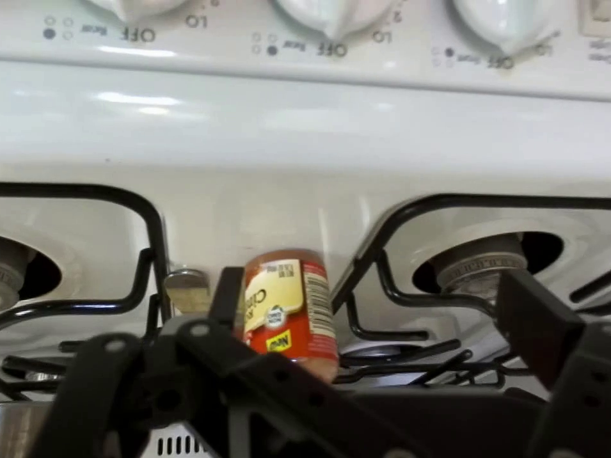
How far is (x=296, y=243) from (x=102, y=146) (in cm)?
10.3

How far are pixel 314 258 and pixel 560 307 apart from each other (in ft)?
0.41

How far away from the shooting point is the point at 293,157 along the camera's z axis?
174 millimetres

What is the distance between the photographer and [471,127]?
0.19m

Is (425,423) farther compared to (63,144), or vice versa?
(63,144)

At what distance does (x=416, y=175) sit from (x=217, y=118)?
8.2 cm

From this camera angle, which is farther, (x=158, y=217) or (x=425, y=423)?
(x=158, y=217)

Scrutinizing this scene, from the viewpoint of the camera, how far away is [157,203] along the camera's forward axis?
187 mm

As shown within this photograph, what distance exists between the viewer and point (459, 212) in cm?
25.2

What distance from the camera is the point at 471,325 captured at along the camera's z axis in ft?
1.34

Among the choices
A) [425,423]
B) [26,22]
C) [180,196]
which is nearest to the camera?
[425,423]

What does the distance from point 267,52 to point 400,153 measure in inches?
2.48

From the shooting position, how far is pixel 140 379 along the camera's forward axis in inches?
4.06

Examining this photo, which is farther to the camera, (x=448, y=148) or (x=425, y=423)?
(x=448, y=148)

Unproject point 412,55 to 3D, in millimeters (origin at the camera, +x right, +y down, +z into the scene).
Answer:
(40, -66, 182)

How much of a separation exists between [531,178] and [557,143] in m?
0.02

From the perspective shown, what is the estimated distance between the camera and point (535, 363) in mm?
139

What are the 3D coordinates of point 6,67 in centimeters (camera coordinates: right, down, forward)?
(-9.7, -5.3, 14.8)

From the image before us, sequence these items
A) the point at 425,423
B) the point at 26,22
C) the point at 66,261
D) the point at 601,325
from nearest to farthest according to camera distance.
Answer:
the point at 425,423
the point at 601,325
the point at 26,22
the point at 66,261

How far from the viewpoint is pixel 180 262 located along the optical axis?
0.763 ft

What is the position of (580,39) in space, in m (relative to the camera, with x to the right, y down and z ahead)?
(0.112, -0.077, 0.199)

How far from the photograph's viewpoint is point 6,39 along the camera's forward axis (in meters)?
0.15

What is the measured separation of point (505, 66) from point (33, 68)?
17.4 centimetres
